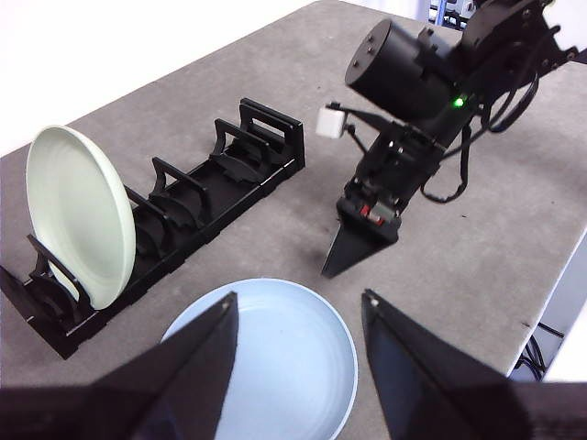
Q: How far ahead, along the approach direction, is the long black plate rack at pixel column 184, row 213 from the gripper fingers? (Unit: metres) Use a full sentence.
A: For the fingertips to be even with the long black plate rack at pixel column 184, row 213, the arm must advance 0.401m.
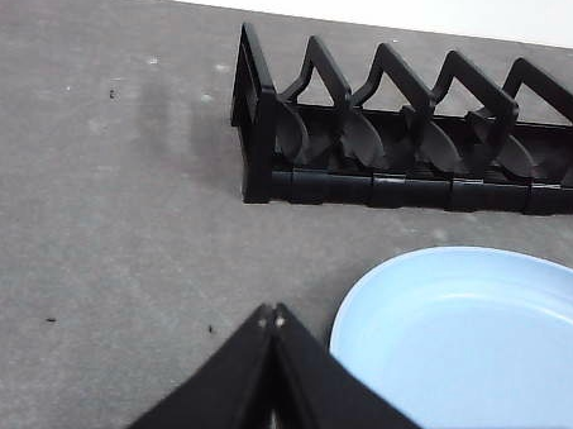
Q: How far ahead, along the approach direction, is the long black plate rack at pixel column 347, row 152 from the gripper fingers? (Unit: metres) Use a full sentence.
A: For the fingertips to be even with the long black plate rack at pixel column 347, row 152, the arm must advance 0.265m.
